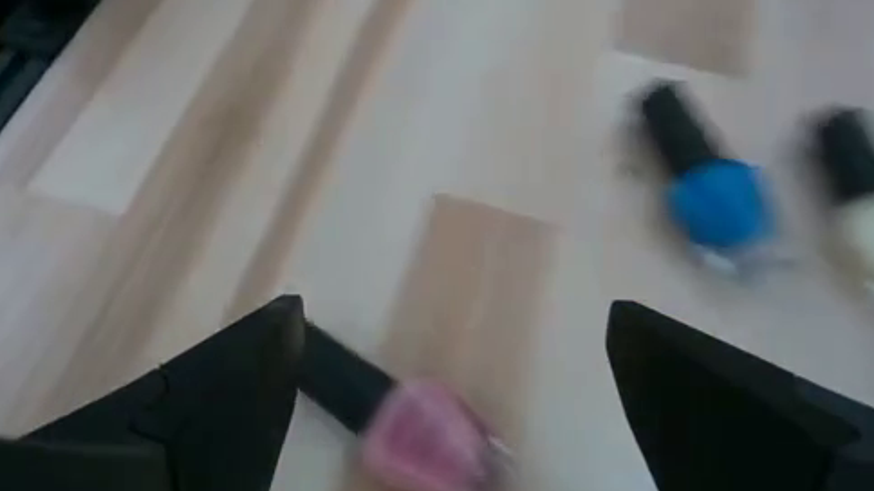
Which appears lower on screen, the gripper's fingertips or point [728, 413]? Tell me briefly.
Point [728, 413] is lower in the shot.
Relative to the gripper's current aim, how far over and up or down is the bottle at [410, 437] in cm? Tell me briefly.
Just 0.9 centimeters left and 4.1 centimeters down.
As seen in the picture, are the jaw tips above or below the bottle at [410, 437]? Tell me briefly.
The jaw tips appear above the bottle at [410, 437] in the picture.
